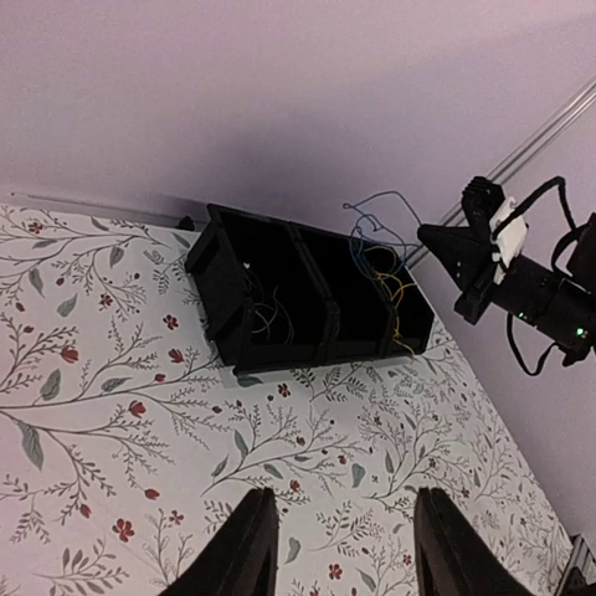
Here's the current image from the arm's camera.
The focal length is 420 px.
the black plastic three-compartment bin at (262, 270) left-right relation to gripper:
left
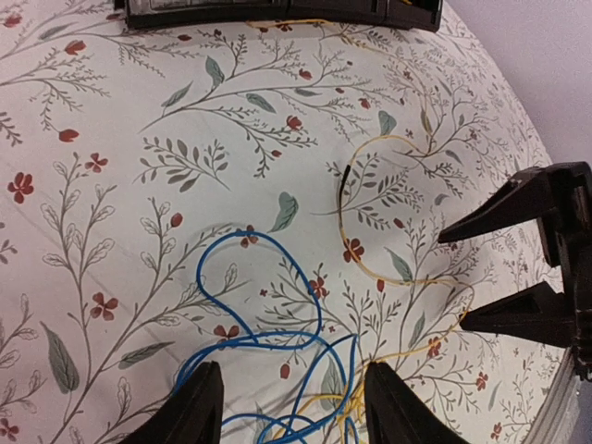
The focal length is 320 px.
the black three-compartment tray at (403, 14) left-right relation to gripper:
right
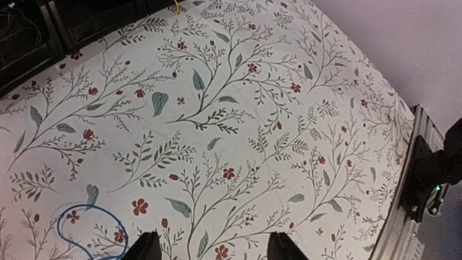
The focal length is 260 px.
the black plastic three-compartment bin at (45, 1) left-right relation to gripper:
left
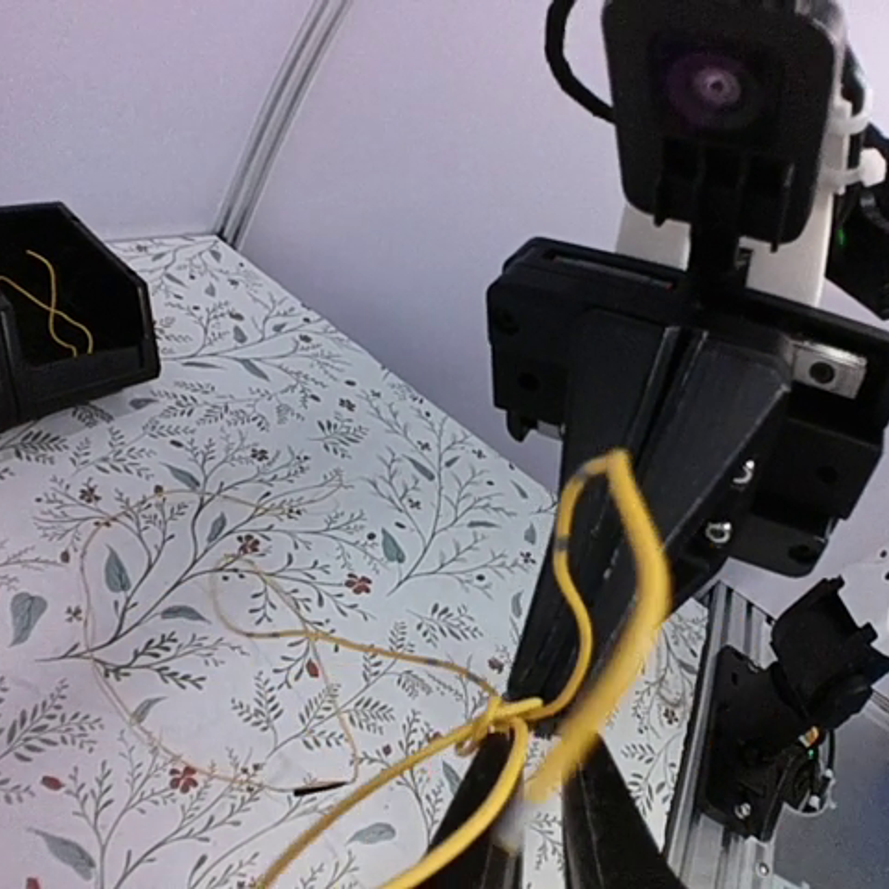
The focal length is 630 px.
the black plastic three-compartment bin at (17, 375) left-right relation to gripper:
left
